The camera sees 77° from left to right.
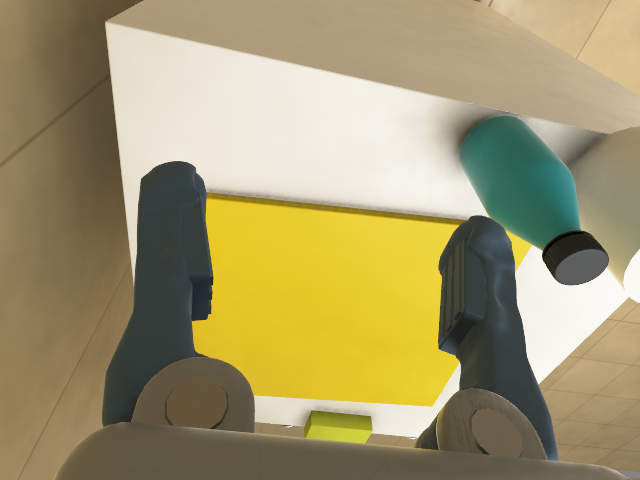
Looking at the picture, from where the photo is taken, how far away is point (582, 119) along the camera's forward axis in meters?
0.382

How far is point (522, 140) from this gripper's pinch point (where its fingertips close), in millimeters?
253

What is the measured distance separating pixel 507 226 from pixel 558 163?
0.056 metres

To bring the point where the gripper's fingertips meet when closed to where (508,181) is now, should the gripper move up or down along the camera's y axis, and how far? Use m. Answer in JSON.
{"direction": "up", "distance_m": 0.036}

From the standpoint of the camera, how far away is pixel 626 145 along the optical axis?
0.345 metres

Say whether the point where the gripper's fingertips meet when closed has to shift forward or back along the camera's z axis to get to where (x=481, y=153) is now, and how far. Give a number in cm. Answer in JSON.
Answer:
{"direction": "forward", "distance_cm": 20.7}

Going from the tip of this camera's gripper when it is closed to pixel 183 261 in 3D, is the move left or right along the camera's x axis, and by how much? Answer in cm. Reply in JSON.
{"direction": "left", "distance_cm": 3.2}

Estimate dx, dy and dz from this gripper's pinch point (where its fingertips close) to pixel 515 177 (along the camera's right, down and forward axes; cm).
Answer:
(13.6, -3.8, 16.6)

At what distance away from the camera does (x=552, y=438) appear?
0.241ft

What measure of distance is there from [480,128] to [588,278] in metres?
0.155

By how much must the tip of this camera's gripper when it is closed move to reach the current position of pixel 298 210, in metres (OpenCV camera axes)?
(-0.025, -0.023, 0.277)

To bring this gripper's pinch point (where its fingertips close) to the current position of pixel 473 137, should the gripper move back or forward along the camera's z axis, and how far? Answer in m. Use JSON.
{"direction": "forward", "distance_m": 0.226}

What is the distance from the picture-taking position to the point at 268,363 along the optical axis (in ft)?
1.862

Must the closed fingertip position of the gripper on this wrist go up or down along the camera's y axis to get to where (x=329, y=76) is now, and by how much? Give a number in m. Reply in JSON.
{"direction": "up", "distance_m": 0.127}

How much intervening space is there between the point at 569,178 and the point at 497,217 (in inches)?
2.11

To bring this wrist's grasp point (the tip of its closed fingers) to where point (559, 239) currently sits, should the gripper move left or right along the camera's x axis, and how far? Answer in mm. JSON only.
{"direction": "right", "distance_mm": 147}

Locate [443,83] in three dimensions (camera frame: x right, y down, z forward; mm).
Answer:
(114, -144, 373)

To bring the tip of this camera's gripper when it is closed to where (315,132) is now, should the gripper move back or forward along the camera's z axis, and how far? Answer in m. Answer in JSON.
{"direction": "forward", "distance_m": 0.238}

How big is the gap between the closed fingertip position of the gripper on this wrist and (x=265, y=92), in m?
0.249

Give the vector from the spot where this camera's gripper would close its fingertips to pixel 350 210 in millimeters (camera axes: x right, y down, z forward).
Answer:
(27, -23, 285)
